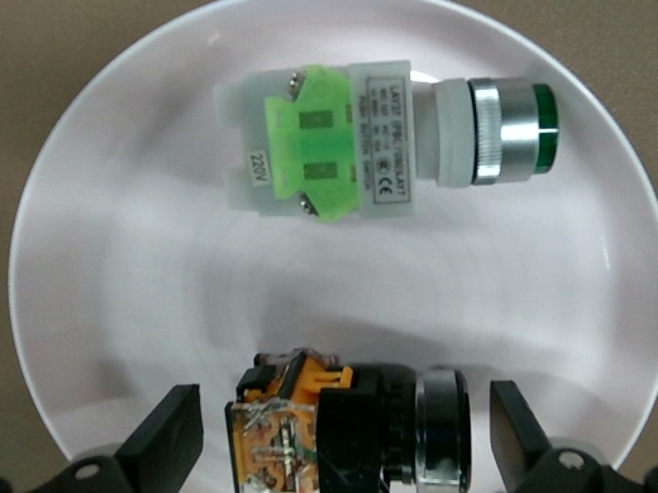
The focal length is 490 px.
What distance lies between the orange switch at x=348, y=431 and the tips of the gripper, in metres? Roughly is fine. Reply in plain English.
The Euclidean distance from the gripper fingertips to the orange switch at x=348, y=431 is 0.03m.
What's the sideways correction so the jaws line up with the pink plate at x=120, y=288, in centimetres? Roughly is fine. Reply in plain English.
The arm's lateral step to align the jaws with the pink plate at x=120, y=288 is 7cm to the left.
